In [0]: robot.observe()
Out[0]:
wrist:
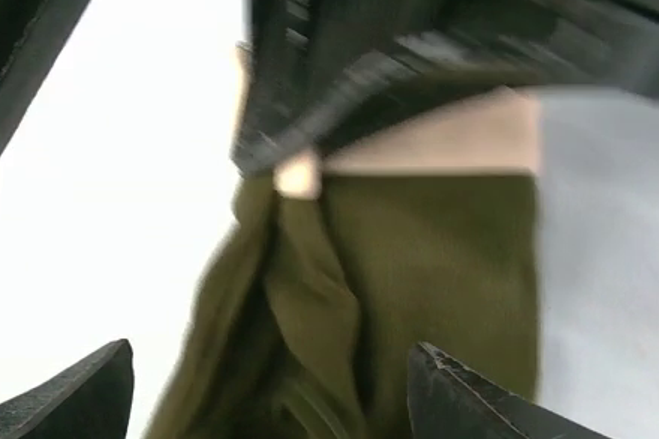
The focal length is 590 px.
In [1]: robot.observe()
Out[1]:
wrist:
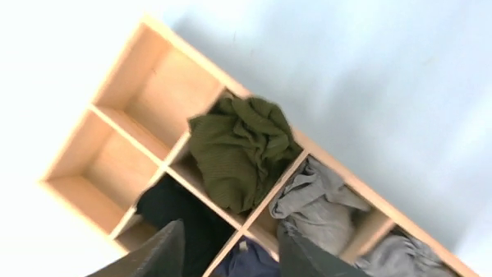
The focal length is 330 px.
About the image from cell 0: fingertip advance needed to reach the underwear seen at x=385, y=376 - 0.4 inches
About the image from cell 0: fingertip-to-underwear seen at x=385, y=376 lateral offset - 1.4 inches right
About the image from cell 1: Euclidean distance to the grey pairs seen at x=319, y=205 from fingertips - 4.9 inches
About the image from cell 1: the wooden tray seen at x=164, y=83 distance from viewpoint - 12.0 inches
